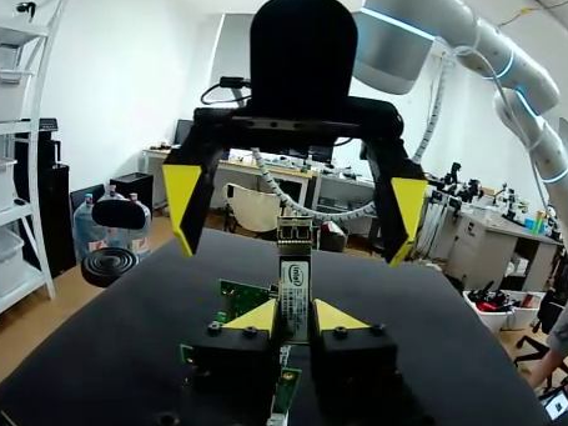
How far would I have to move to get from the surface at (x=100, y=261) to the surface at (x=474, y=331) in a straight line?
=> Looks like 1390 millimeters.
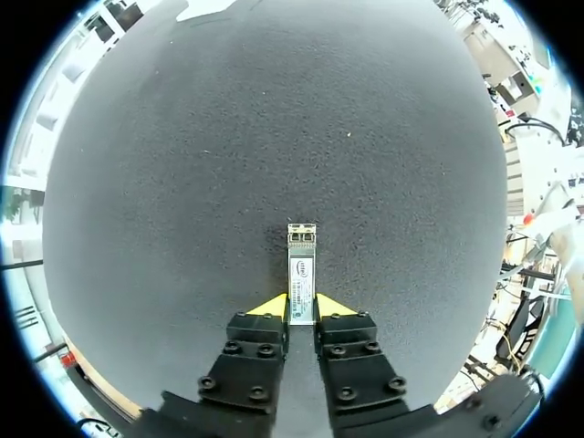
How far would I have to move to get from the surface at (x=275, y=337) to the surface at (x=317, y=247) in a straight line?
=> Looks like 51 millimeters.
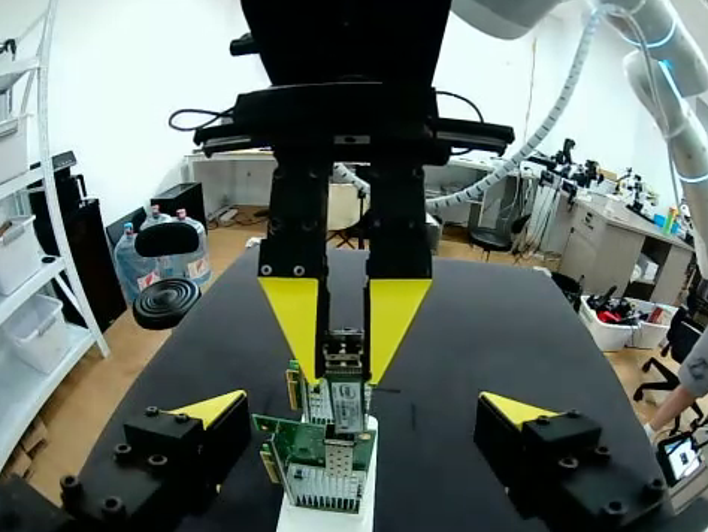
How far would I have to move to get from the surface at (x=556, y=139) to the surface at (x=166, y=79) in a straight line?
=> Looks like 3553 millimeters.
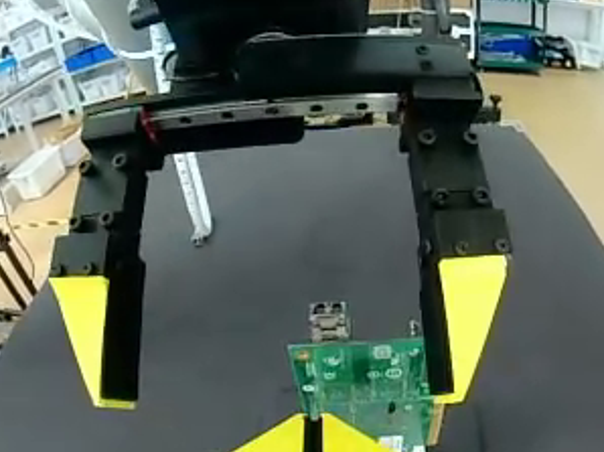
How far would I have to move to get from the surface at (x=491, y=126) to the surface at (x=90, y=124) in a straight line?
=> Looks like 649 millimeters.
